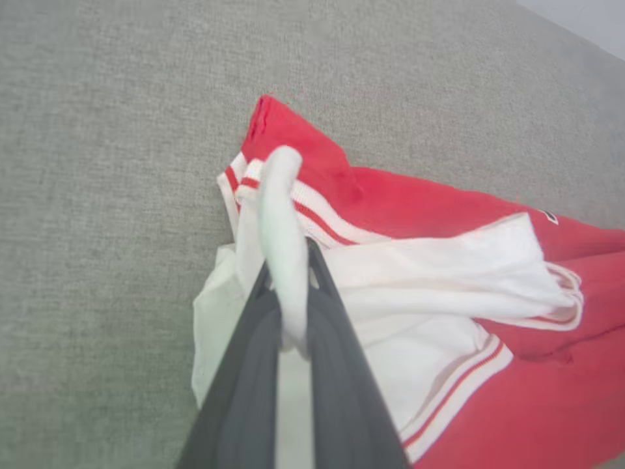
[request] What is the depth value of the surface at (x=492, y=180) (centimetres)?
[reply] Its depth is about 21.8 centimetres.
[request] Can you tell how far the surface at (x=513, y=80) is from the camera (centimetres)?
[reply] Close to 26.5 centimetres.
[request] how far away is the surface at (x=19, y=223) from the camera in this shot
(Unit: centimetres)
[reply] 12.1 centimetres.
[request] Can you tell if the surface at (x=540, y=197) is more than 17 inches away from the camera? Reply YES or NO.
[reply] NO
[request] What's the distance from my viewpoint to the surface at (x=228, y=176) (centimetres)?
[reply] About 15.3 centimetres from the camera.
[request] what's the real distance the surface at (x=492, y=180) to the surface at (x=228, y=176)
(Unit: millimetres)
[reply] Looks like 176 millimetres.
